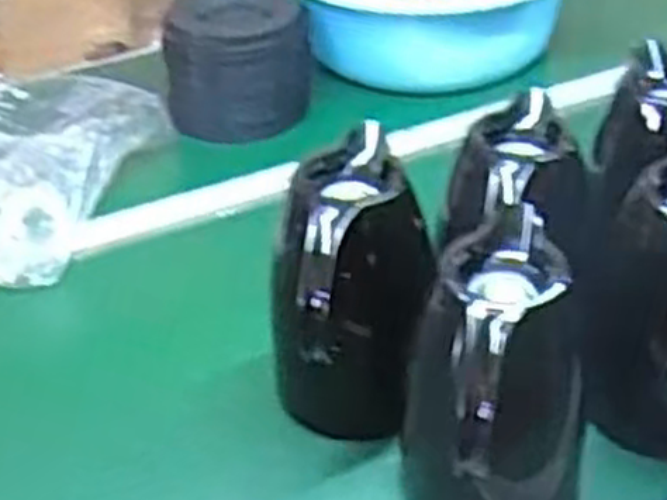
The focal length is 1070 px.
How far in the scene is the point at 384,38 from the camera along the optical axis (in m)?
1.238

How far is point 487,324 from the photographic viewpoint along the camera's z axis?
0.613 m

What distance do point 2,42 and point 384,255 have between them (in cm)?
106.1

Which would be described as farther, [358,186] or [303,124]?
[303,124]

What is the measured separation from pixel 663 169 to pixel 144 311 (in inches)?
17.90

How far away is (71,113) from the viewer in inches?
43.87

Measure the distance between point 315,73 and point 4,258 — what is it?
42.1 cm

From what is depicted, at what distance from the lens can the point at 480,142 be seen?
784 millimetres

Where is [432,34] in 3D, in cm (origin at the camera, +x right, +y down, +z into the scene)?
(11.5, -24.9, 125.3)

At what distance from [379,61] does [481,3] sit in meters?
0.142

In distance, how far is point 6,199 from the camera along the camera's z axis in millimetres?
962

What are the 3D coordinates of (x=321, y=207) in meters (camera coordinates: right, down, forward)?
(-0.008, -0.027, 0.702)

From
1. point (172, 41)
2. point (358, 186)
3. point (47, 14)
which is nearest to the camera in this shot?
point (358, 186)

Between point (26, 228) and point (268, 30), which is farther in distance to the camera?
point (268, 30)

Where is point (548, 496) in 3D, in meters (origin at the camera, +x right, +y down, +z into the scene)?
(0.147, 0.169, 0.725)

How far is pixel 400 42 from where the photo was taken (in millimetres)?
1246

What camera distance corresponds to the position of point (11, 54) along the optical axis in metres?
1.632

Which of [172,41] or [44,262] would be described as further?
[172,41]

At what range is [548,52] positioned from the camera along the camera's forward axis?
4.300 feet

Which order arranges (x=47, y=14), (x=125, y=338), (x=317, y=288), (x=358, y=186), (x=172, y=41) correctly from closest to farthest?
(x=317, y=288)
(x=358, y=186)
(x=125, y=338)
(x=172, y=41)
(x=47, y=14)

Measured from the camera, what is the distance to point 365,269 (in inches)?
29.69

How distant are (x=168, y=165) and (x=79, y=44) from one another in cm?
55.3

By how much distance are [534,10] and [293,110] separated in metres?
0.311
